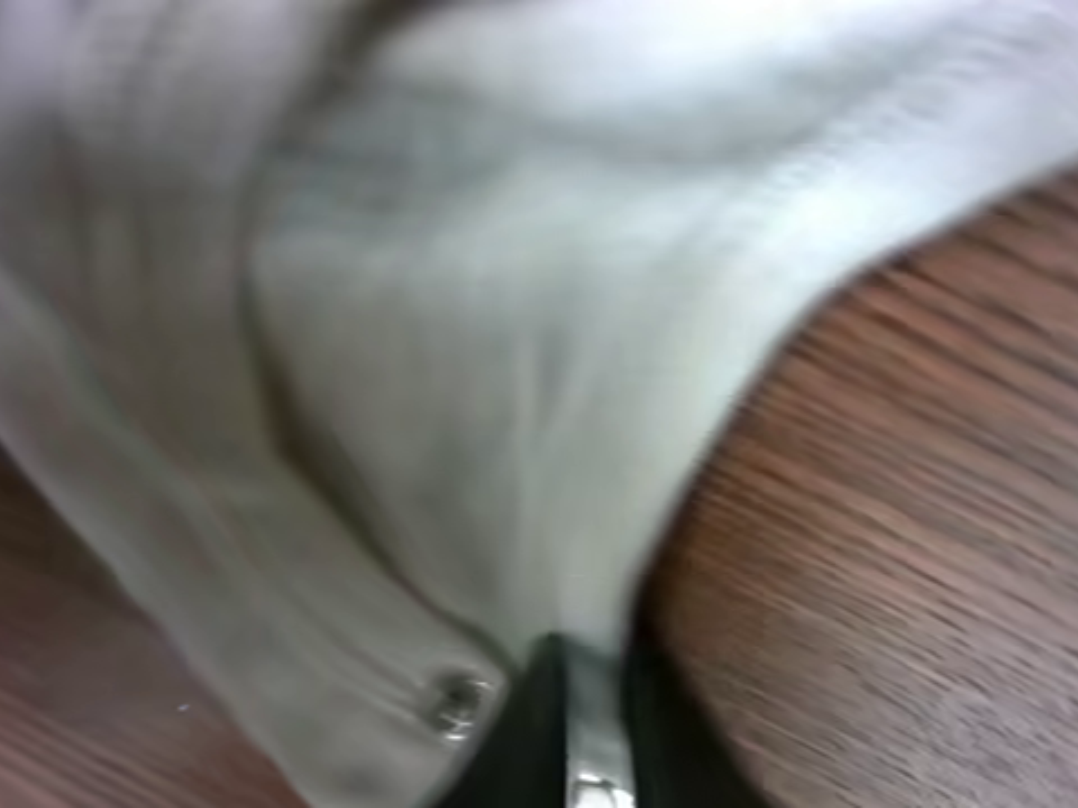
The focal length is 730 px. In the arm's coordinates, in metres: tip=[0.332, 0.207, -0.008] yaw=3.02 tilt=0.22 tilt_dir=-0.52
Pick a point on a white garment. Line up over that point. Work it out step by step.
White garment: pixel (443, 245)
Going straight down, the gripper lands at: (611, 668)
Offset right in the image ≈ -0.022 m
Offset up in the image ≈ 0.053 m
Image right, in the arm's axes = (cos(yaw), sin(yaw)) = (cos(3.02), sin(3.02)) = (-0.993, 0.121)
Image up, in the arm's axes = (-sin(yaw), cos(yaw)) = (-0.121, -0.993)
Move = offset right × image right + offset up × image up = -0.022 × (-0.993, 0.121) + 0.053 × (-0.121, -0.993) = (0.015, -0.055) m
New position = tip + move = (0.332, 0.207) + (0.015, -0.055) = (0.347, 0.152) m
Distance to move = √(0.015² + (-0.055)²) = 0.057 m
Lined up already (within 0.02 m)? 0.057 ≥ 0.02, so no
